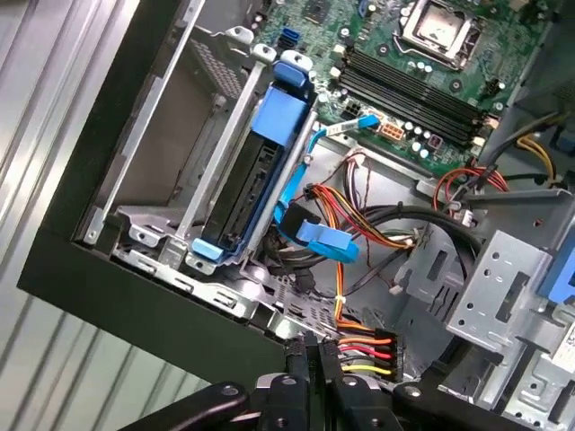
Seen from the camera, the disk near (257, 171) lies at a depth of eight inches.
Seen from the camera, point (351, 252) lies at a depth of nine inches.
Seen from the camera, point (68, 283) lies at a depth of seven inches.
